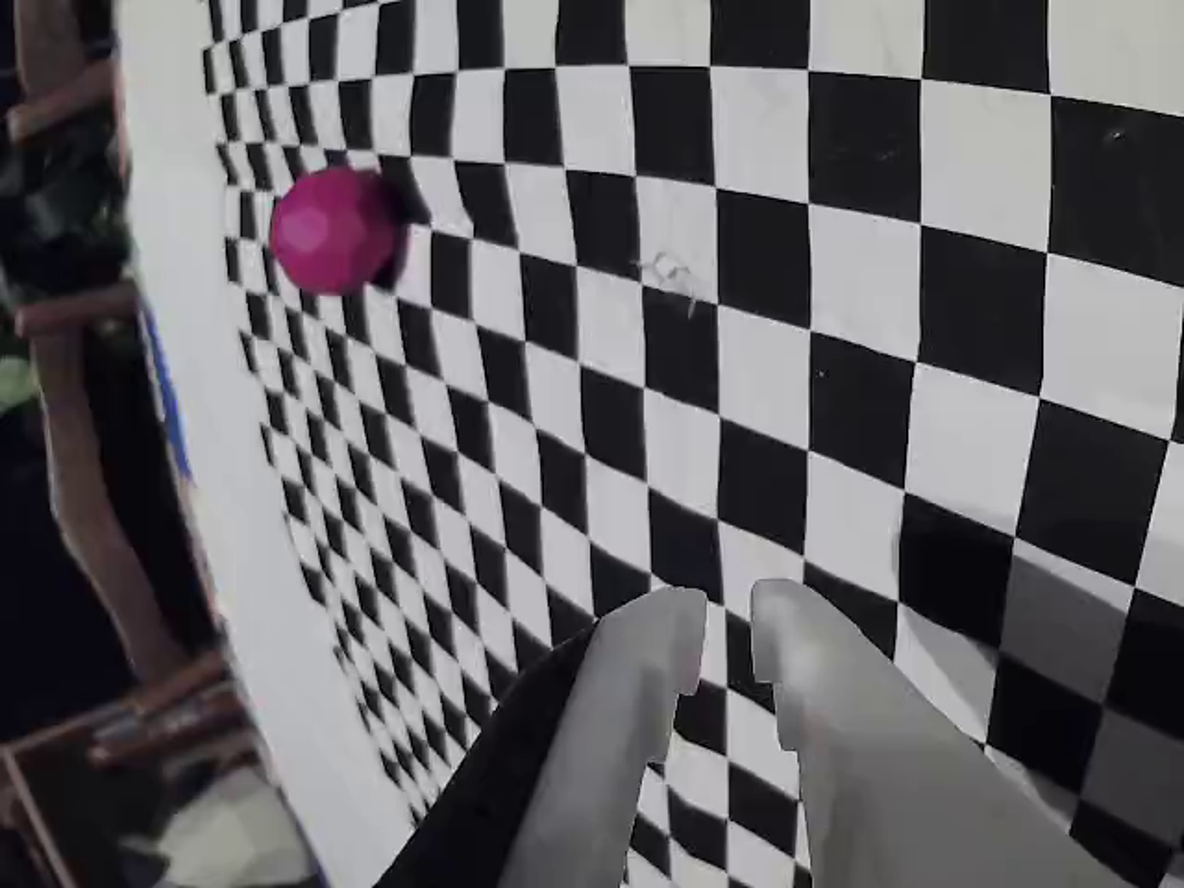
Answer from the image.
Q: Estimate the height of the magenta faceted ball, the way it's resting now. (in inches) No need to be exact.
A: About 1 inch
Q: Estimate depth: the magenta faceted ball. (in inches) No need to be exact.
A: About 9 inches
